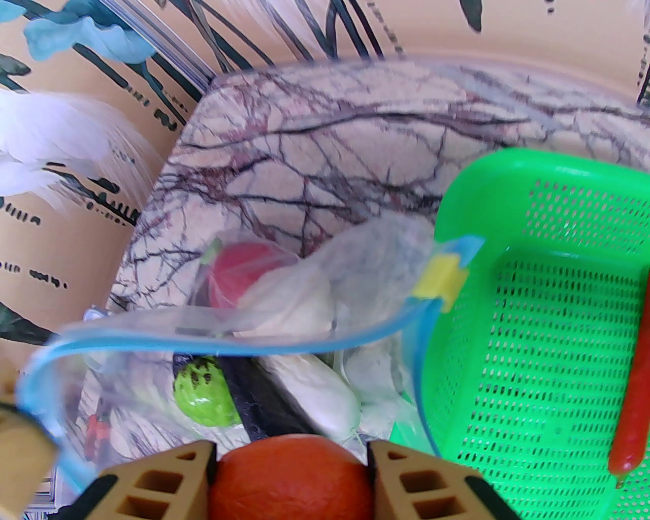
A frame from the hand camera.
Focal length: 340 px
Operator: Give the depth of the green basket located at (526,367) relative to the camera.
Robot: 21.3 centimetres
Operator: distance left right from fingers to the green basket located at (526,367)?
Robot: 18.5 centimetres right
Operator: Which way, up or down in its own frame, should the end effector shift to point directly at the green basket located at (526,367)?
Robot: down
